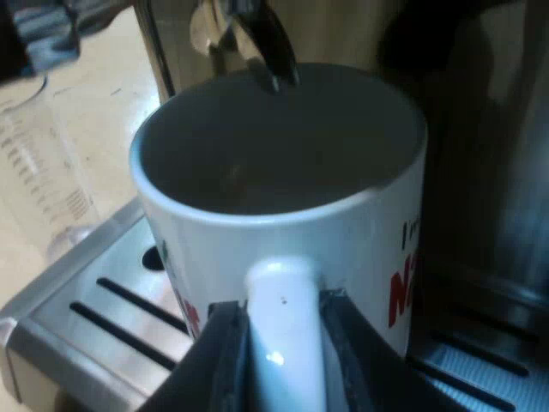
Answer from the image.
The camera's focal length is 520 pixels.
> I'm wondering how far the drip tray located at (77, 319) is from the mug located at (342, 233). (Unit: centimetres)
About 15.4 centimetres apart.
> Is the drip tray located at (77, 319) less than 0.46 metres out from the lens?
Yes.
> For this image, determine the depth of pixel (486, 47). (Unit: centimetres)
I'd estimate 15.5 centimetres.
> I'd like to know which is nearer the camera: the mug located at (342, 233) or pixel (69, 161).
That would be the mug located at (342, 233).
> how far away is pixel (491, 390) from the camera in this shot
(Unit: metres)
Estimated at 0.190 metres.
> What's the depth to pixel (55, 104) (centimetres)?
It's 48.8 centimetres away.
